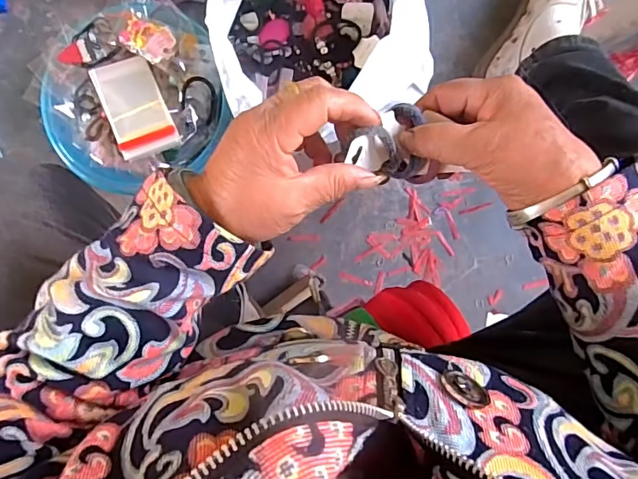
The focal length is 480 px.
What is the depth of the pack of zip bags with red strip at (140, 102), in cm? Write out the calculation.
Opposite edges: (116, 61), (153, 155)
Actual size ≈ 11.7 cm
Apparent size = √((153 - 116)² + (155 - 61)²) = 101 px
Distance from the camera = focal length · actual size / apparent size = 480 · 11.7 / 101 = 55.6 cm
